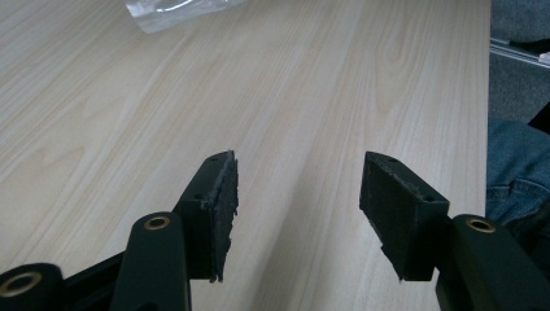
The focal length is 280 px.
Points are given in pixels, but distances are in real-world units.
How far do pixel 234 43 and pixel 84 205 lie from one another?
0.15m

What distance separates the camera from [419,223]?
0.07 meters

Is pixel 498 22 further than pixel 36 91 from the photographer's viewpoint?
Yes

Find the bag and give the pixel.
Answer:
(170, 11)

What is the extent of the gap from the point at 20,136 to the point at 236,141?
0.13 meters

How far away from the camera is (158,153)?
0.559 ft

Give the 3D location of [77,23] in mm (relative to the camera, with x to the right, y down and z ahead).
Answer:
(-155, -103, 218)

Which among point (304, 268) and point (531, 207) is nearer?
point (304, 268)

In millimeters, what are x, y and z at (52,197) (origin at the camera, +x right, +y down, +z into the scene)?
(-124, 23, 156)

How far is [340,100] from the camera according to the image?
0.19 m

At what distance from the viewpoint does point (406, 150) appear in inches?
7.00

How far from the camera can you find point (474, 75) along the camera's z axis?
0.21 meters

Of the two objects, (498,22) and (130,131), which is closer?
(130,131)

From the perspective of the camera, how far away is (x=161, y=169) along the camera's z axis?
0.544 feet

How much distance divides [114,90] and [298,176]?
0.454ft

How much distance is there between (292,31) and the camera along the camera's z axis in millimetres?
223

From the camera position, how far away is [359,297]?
139 mm

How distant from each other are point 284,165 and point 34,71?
187 millimetres
